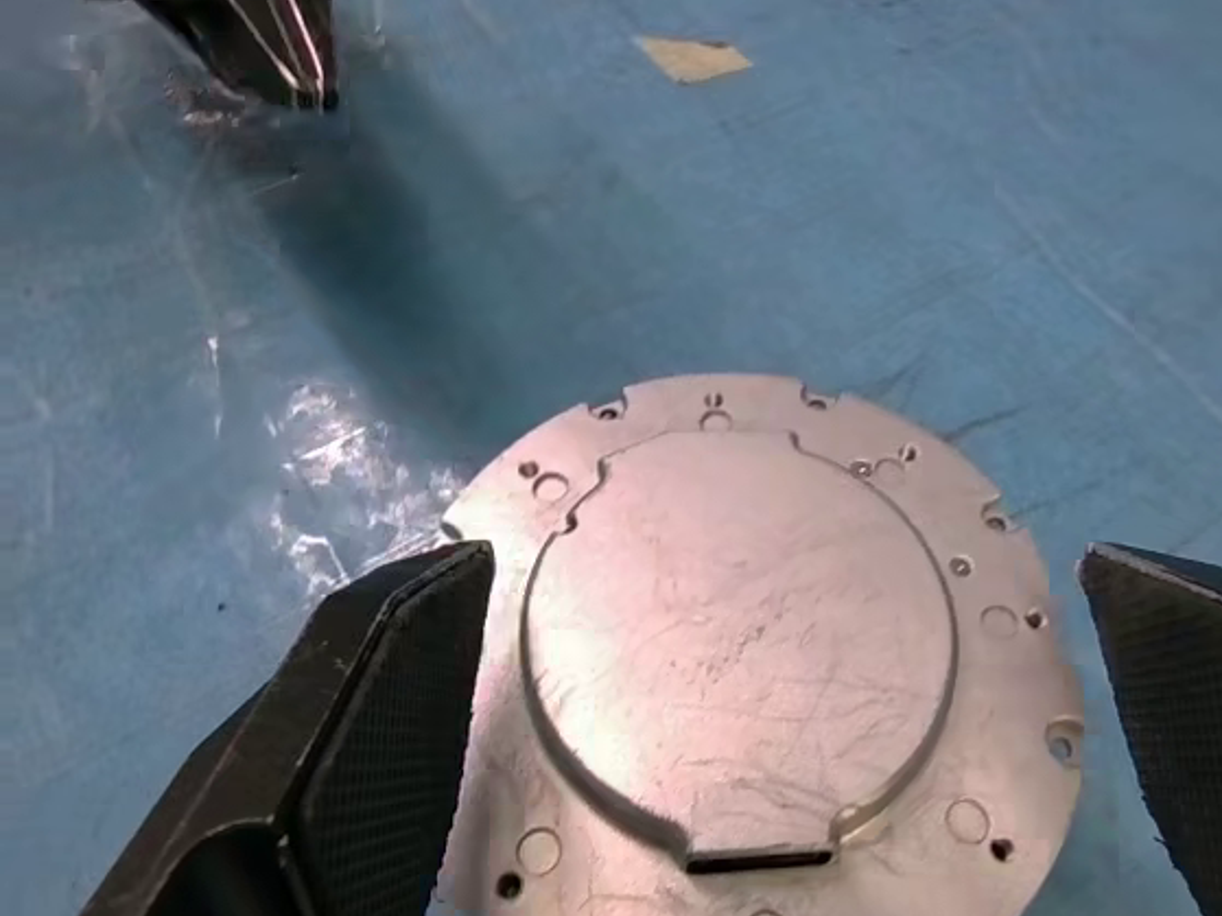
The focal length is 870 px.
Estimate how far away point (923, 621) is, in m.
0.100
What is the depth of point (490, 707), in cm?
9.9
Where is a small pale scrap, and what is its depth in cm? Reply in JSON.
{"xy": [687, 62], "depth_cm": 25.9}
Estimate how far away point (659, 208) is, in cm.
22.2
